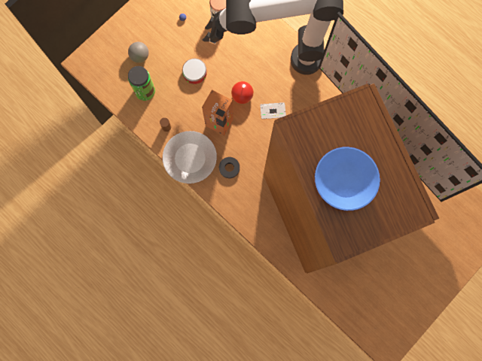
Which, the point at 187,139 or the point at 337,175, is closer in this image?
the point at 337,175

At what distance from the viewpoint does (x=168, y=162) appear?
190.6 centimetres

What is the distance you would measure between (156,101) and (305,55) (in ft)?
1.767

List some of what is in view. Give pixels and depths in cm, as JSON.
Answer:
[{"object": "plate", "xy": [189, 157], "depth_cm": 192.2}]

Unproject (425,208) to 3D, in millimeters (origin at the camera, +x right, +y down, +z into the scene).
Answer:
(424, 65, 1296)

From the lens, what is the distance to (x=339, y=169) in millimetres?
1310

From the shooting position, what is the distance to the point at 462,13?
9.864ft

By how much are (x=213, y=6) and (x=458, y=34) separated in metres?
1.655

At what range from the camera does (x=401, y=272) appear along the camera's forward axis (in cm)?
185.1

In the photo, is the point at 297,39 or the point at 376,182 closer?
the point at 376,182

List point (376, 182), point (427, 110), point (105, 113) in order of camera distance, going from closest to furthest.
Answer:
point (376, 182) < point (427, 110) < point (105, 113)

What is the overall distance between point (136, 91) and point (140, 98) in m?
0.073

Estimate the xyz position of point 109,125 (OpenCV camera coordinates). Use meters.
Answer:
(-0.671, -0.279, 2.872)

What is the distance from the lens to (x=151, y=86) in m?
1.889

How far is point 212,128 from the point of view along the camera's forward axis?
6.336 ft

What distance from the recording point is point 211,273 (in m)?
2.725

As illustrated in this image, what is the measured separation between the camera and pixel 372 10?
3.007 m

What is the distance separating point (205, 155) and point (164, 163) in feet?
0.462
